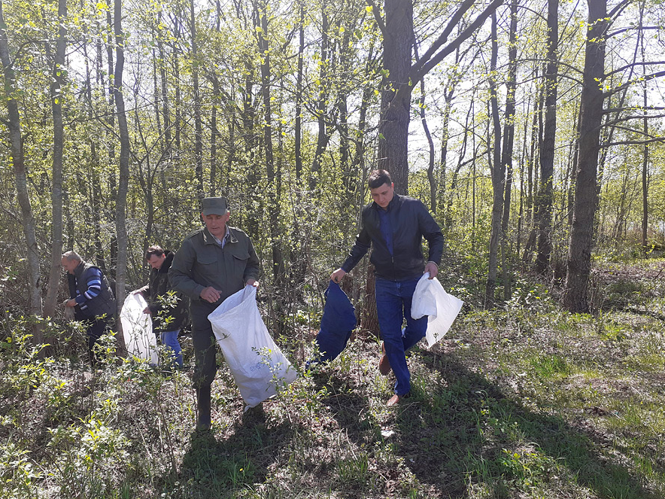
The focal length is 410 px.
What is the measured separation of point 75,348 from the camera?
6107mm

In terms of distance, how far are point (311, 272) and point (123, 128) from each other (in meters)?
3.01

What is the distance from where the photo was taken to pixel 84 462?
2.35 meters

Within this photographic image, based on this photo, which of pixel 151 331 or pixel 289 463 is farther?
pixel 151 331

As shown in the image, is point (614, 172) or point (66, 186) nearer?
point (66, 186)

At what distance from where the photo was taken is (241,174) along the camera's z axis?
765 centimetres

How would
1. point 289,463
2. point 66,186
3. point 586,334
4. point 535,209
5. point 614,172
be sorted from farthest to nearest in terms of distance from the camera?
point 614,172 → point 535,209 → point 66,186 → point 586,334 → point 289,463

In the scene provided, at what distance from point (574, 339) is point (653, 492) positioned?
272cm

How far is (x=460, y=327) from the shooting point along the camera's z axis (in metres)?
5.34

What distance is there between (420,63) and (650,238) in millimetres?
18448

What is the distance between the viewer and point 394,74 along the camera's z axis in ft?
16.2

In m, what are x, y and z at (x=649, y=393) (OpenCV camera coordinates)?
(2.56, 1.16, 3.30)

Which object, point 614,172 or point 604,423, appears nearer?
point 604,423

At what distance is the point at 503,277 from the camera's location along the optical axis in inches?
360

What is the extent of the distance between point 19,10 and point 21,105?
183cm

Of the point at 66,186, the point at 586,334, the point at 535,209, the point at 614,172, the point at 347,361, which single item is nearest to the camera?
the point at 347,361

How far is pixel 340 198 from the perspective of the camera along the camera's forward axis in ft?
25.3

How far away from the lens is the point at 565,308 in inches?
260

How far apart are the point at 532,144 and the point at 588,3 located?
10.1 m

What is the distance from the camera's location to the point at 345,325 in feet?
12.6

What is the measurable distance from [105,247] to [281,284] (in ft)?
16.0

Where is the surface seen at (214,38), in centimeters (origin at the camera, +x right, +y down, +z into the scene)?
(-232, -415, 802)

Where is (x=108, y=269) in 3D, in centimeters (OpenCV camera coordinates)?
(-471, 41, 855)
